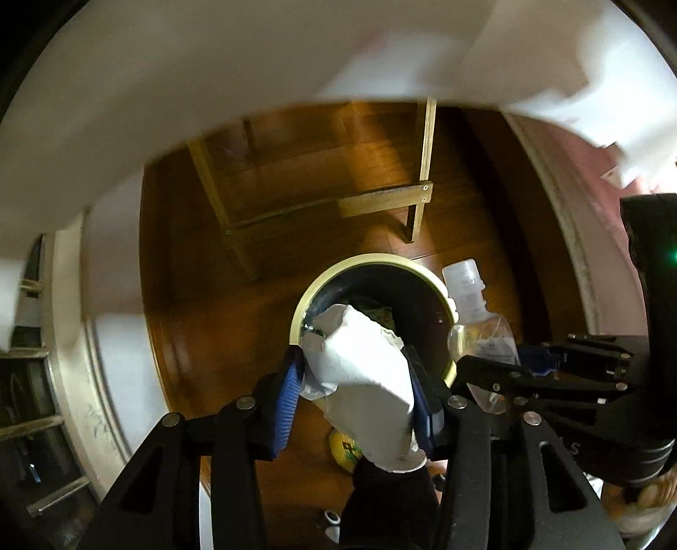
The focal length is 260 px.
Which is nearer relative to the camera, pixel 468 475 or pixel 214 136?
pixel 468 475

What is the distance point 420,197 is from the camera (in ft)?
1.567

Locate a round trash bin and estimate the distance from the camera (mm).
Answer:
(368, 260), 365 mm

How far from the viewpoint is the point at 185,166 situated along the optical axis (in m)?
0.616

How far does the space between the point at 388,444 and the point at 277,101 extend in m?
0.152

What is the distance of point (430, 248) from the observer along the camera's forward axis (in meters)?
0.626

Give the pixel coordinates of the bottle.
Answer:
[478, 322]

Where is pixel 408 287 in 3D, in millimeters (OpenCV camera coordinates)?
(100, -1, 405)

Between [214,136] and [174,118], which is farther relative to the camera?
[214,136]

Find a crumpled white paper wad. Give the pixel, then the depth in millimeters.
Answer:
[364,381], 89 millimeters

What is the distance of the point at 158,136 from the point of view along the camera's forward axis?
8.2 cm

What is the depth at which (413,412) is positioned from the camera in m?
0.081

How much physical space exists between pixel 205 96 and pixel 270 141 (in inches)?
27.49

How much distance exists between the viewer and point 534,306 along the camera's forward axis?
0.569 meters

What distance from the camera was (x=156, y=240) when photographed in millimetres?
561

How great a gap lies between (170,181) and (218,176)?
41.1cm

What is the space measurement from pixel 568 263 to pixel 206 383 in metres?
0.837

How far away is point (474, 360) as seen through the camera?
128 millimetres

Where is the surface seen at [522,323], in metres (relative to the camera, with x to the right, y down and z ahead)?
(0.503, 0.100, 0.613)

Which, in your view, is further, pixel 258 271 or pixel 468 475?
pixel 258 271
